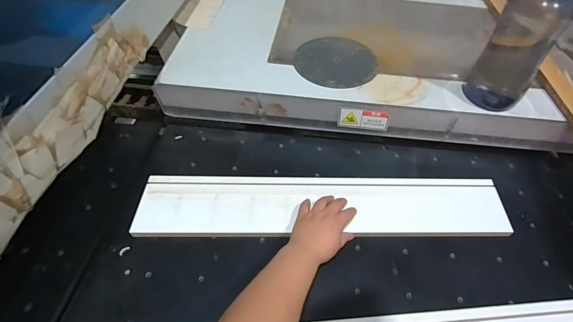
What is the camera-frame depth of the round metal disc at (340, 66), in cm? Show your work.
Edge pixels: (292, 63), (378, 63)
Real size parallel to the image plane ≈ 18.6 cm
Size in the image = 378 − 292 = 86 px
Focal length ≈ 310 px
Depth = focal length × real size / size in the image = 310 × 18.6 / 86 = 67.0 cm
